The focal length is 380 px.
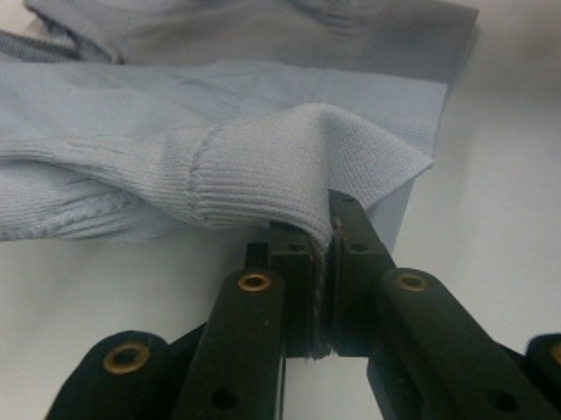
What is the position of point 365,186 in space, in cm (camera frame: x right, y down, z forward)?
(3.0, -0.8, 13.7)

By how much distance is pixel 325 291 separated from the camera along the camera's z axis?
0.089 meters

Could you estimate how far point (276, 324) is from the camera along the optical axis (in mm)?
62

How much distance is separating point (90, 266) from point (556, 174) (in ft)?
0.829

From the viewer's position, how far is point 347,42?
0.241 m

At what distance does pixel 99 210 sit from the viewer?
0.137m

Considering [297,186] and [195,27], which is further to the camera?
[195,27]

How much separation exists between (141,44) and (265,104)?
0.371 ft

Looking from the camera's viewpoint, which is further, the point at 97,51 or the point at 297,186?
the point at 97,51

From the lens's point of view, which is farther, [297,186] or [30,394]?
[30,394]

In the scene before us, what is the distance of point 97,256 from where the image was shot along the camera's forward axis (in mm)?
208

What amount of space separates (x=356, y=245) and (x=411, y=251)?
0.115 metres

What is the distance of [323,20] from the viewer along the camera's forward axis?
25.4cm

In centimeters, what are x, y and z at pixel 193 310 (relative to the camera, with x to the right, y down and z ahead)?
(-4.3, 5.0, 18.8)

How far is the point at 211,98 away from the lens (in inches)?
8.83

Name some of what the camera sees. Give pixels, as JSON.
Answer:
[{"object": "garment", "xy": [167, 139]}]

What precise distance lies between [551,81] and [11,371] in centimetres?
33.5

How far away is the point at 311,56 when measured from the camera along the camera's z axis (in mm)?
237
